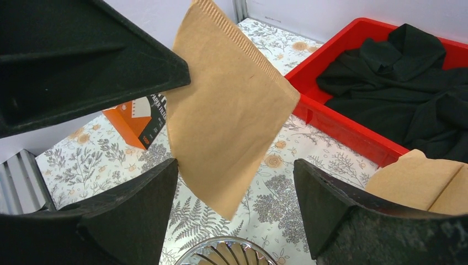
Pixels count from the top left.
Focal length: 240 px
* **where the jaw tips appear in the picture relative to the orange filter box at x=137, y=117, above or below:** below
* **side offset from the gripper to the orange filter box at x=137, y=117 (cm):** left 18.8
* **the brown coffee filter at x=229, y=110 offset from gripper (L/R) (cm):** left 0.3
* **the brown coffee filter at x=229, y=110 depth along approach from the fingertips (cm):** 2.8
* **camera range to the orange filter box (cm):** 45.2
